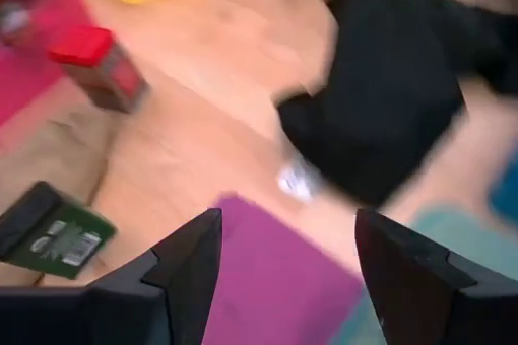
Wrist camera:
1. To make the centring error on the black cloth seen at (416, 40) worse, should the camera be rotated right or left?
Left
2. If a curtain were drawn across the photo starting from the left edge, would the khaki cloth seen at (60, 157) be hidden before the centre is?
Yes
